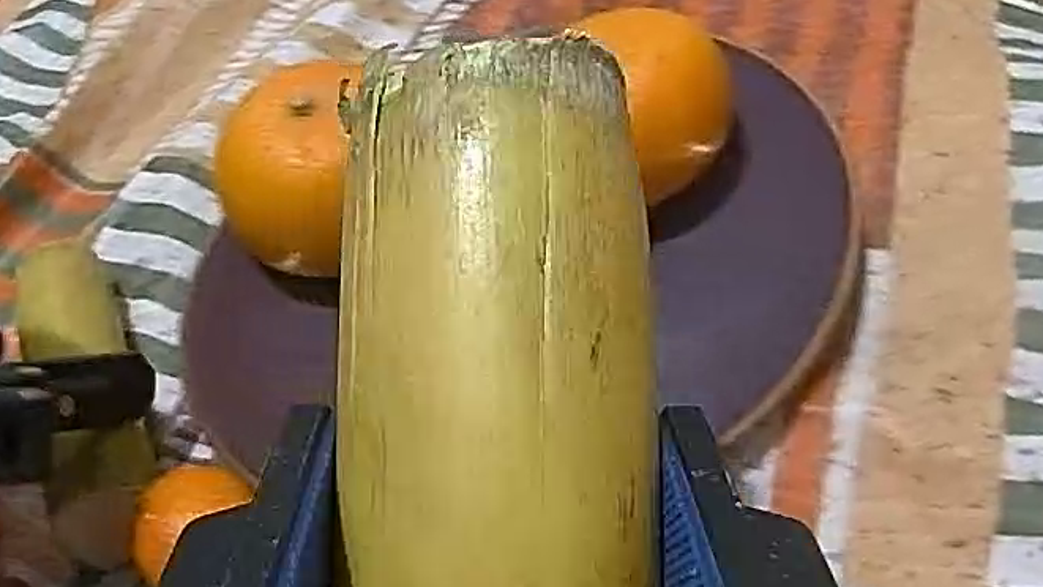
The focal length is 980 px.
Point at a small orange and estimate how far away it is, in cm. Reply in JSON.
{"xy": [676, 70], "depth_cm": 25.3}
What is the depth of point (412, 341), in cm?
10.1
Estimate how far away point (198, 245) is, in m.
0.322
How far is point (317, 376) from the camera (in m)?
0.267
